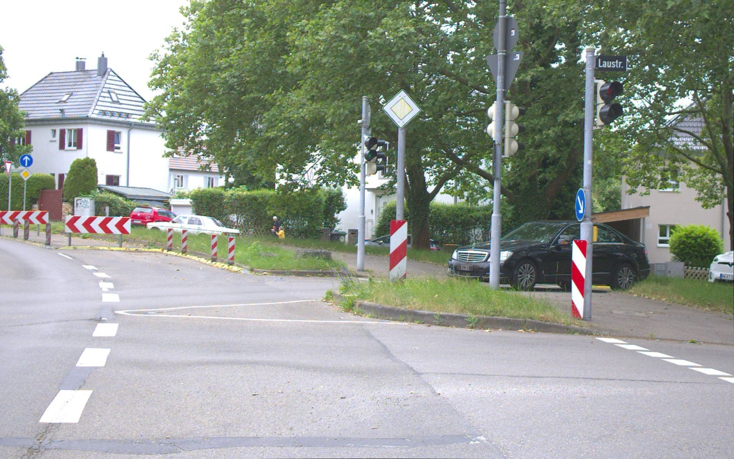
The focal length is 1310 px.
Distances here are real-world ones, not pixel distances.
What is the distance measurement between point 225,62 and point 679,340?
28.4 metres

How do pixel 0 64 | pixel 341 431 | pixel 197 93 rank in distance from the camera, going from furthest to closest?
pixel 0 64, pixel 197 93, pixel 341 431

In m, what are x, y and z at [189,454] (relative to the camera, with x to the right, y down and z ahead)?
(-1.07, 1.38, 7.95)

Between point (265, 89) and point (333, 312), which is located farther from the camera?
point (265, 89)

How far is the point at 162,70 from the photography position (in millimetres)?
49174

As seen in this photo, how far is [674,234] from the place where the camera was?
69505 mm

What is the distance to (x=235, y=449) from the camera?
8100 mm

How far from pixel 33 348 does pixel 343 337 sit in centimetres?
347

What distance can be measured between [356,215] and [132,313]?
53.5 metres

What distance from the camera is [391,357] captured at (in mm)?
12892

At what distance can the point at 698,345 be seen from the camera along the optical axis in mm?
15650

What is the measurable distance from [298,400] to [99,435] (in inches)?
77.6

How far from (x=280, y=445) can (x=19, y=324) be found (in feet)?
27.2

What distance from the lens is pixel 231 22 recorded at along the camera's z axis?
141 ft

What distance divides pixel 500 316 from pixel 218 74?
27.0 metres

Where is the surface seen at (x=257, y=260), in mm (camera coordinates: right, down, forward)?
(-2425, 805, 29562)

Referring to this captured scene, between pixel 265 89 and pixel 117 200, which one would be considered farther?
pixel 117 200

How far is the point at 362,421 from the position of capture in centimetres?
923

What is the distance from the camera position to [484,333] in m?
15.6

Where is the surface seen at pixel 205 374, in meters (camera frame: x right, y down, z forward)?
(-1.40, 1.31, 11.59)

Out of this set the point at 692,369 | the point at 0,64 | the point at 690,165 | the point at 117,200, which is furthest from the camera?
the point at 0,64

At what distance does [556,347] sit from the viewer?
14.5 metres

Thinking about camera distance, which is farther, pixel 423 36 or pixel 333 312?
pixel 423 36
